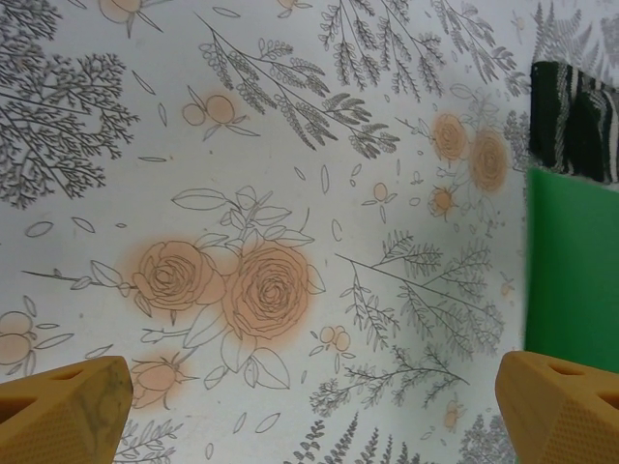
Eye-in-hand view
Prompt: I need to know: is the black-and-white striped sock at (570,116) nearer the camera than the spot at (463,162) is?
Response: Nope

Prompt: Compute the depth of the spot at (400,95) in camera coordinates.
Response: About 202 millimeters

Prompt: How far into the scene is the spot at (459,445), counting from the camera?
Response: About 240 millimeters

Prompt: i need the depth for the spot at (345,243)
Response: About 186 millimeters

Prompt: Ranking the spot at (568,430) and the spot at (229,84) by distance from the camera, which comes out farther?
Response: The spot at (229,84)

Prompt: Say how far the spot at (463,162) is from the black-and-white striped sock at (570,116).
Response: About 127 millimeters

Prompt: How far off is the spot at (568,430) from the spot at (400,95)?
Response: About 172 millimeters

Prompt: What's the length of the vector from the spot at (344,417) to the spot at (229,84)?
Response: About 164 millimeters

